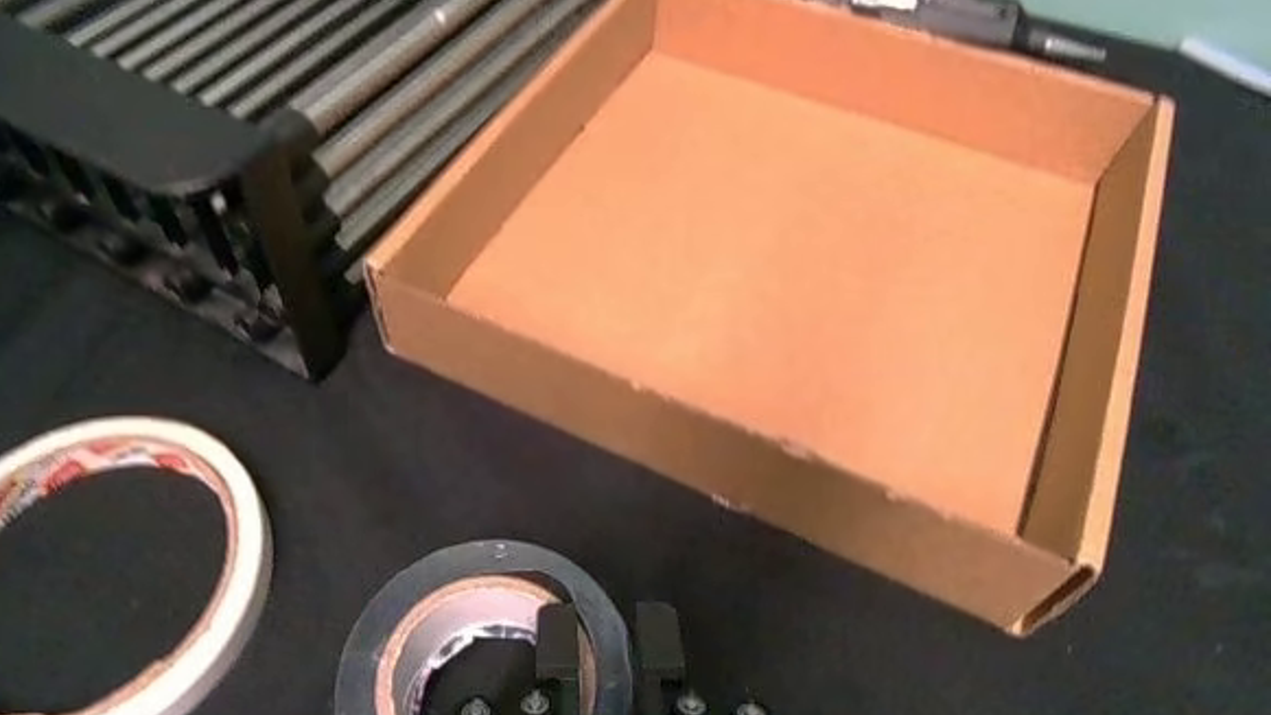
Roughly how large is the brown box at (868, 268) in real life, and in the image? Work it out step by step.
Real size ≈ 20.2 cm
Endpoints: (507, 107), (1133, 386)
Apparent size = √((1133 − 507)² + (386 − 107)²) = 685 px
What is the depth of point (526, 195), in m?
0.320
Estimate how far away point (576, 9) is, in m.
0.326
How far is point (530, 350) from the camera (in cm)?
23.5
